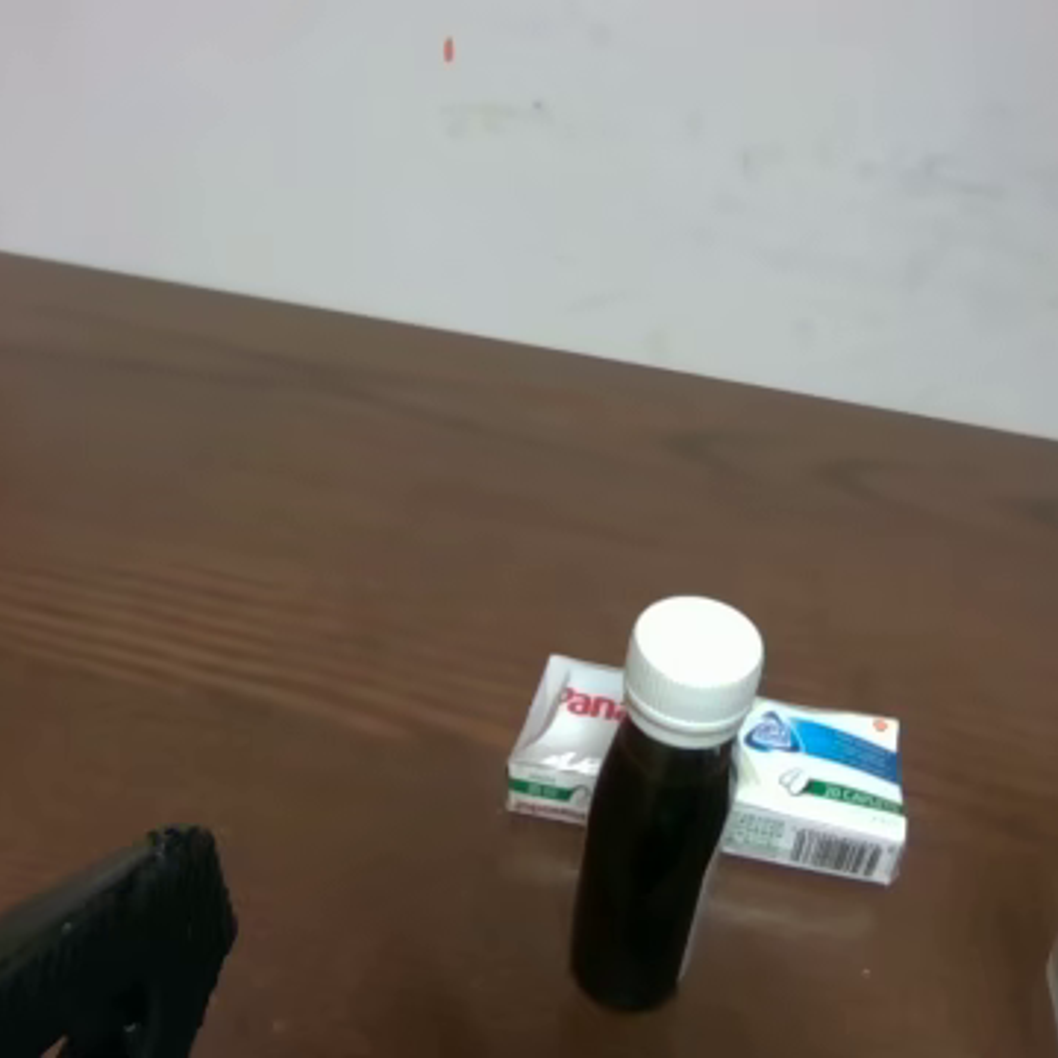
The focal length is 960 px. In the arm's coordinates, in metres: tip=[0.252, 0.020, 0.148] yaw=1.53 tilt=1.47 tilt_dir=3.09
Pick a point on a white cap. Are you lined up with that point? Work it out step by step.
White cap: at (692, 671)
Spot straight below the gripper: below the picture
Offset right in the picture ≈ 0.017 m
Offset up in the picture ≈ 0.095 m
Picture right, in the arm's axes = (cos(yaw), sin(yaw)) = (cos(1.53), sin(1.53)) = (0.041, 0.999)
Picture up, in the arm's axes = (-sin(yaw), cos(yaw)) = (-0.999, 0.041)
Move = offset right × picture right + offset up × picture up = 0.017 × (0.041, 0.999) + 0.095 × (-0.999, 0.041) = (-0.094, 0.021) m
Goal = tip + move = (0.252, 0.020) + (-0.094, 0.021) = (0.158, 0.041) m
Distance to move = √((-0.094)² + 0.021²) = 0.096 m
Lined up (within 0.02 m)? 0.096 ≥ 0.02, so no
